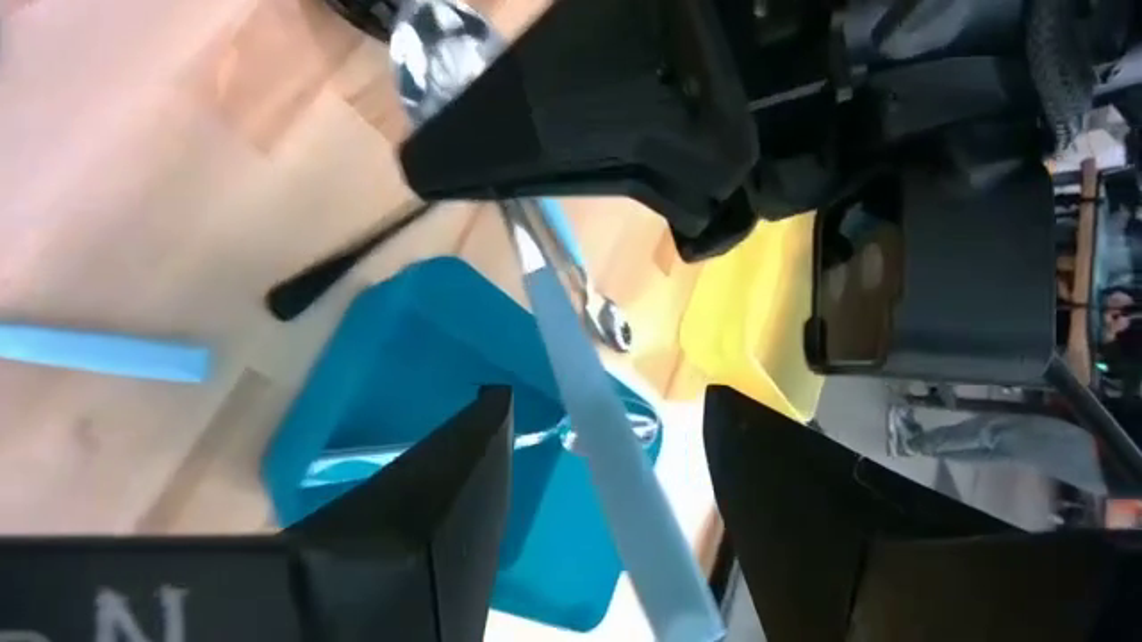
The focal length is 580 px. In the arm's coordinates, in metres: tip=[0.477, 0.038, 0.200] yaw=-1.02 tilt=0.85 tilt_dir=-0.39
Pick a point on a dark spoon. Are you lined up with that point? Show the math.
Dark spoon: pixel (304, 288)
Spot straight below the gripper: (570, 414)
Offset right in the picture ≈ 0.004 m
Offset up in the picture ≈ 0.046 m
Picture right, in the arm's axes = (cos(yaw), sin(yaw)) = (cos(-1.02), sin(-1.02)) = (0.523, -0.852)
Picture up, in the arm's axes = (-sin(yaw), cos(yaw)) = (0.852, 0.523)
Move = offset right × picture right + offset up × picture up = 0.004 × (0.523, -0.852) + 0.046 × (0.852, 0.523) = (0.041, 0.021) m
New position = tip + move = (0.477, 0.038) + (0.041, 0.021) = (0.518, 0.059) m
Length of the move = √(0.041² + 0.021²) = 0.046 m
Lined up (within 0.02 m)? 0.046 ≥ 0.02, so no
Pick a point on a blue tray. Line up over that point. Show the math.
Blue tray: pixel (434, 337)
Spot straight below the gripper: (570, 414)
Offset right in the picture ≈ 0.072 m (as if seen from straight overhead; perspective puts the point's pixel left of the landing spot)
Offset up in the picture ≈ 0.027 m
Picture right, in the arm's axes = (cos(yaw), sin(yaw)) = (cos(-1.02), sin(-1.02)) = (0.523, -0.852)
Picture up, in the arm's axes = (-sin(yaw), cos(yaw)) = (0.852, 0.523)
Move = offset right × picture right + offset up × picture up = 0.072 × (0.523, -0.852) + 0.027 × (0.852, 0.523) = (0.061, -0.047) m
New position = tip + move = (0.477, 0.038) + (0.061, -0.047) = (0.538, -0.009) m
Length of the move = √(0.061² + (-0.047)²) = 0.077 m
Lined up before moving (within 0.02 m)? 0.077 ≥ 0.02, so no
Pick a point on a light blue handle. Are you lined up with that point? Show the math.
Light blue handle: pixel (104, 353)
Spot straight below the gripper: (570, 414)
Offset right in the picture ≈ -0.065 m
Offset up in the picture ≈ 0.015 m
Picture right, in the arm's axes = (cos(yaw), sin(yaw)) = (cos(-1.02), sin(-1.02)) = (0.523, -0.852)
Picture up, in the arm's axes = (-sin(yaw), cos(yaw)) = (0.852, 0.523)
Move = offset right × picture right + offset up × picture up = -0.065 × (0.523, -0.852) + 0.015 × (0.852, 0.523) = (-0.021, 0.063) m
New position = tip + move = (0.477, 0.038) + (-0.021, 0.063) = (0.456, 0.101) m
Length of the move = √((-0.021)² + 0.063²) = 0.066 m
Lined up (within 0.02 m)? 0.066 ≥ 0.02, so no
